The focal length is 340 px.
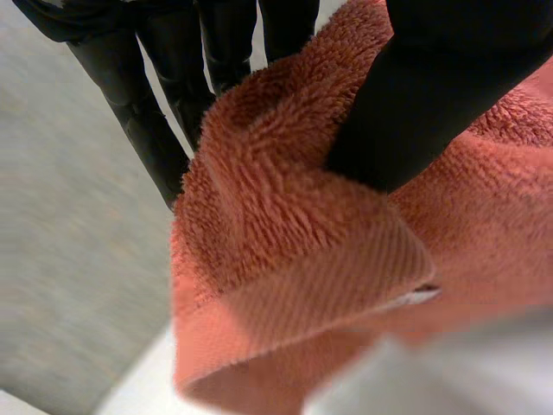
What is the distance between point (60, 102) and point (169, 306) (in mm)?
365

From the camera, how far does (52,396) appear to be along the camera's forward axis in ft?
1.74

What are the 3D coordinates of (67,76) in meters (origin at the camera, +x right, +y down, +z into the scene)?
(-0.312, -0.200, 0.501)

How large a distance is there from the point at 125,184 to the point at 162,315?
0.757 feet

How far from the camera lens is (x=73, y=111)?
0.51 m

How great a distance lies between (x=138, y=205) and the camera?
1.817 feet

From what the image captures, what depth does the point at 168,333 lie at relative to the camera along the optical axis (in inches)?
21.20

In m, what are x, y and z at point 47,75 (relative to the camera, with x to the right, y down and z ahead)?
(-0.336, -0.197, 0.491)

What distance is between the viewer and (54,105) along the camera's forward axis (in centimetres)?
49.8

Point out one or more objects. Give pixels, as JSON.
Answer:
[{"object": "terry cloth", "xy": [285, 258]}]

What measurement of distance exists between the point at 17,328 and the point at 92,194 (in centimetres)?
22.7

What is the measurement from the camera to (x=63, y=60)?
497mm

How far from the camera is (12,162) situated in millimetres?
484

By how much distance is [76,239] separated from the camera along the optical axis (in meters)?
0.52

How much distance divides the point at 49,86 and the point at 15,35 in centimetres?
7.5
